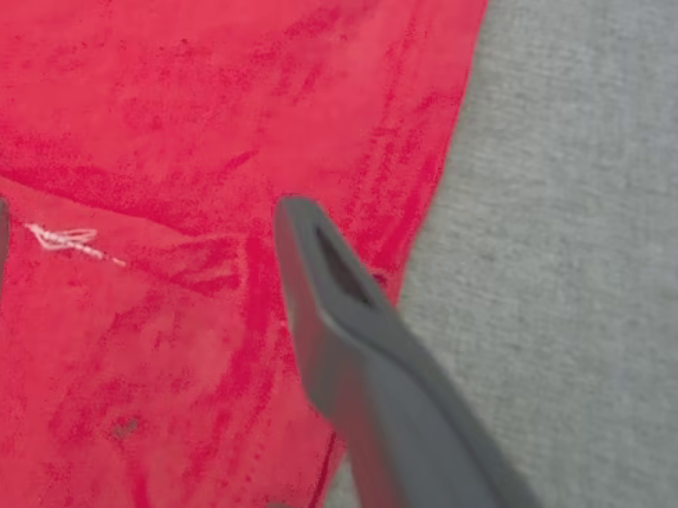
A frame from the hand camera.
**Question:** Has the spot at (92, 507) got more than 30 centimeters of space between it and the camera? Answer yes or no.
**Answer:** no

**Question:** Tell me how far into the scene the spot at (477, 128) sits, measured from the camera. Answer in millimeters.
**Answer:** 193 millimeters

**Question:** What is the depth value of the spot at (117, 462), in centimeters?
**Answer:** 14.7 centimeters

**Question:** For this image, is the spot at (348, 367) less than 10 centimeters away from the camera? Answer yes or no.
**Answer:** yes

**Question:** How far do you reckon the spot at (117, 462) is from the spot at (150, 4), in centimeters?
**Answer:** 12.9 centimeters

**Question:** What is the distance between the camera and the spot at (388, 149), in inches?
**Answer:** 7.2 inches

